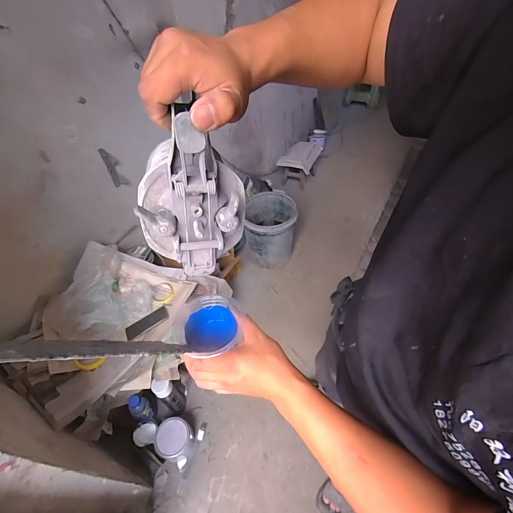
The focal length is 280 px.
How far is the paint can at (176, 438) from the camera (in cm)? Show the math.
Endpoints: (173, 416), (173, 460)
True span ≈ 17.1 cm
Span in pixels = 460 - 416 = 44 px
Depth = focal length * true span / span in pixels = 280 * 17.1 / 44 = 108.8 cm
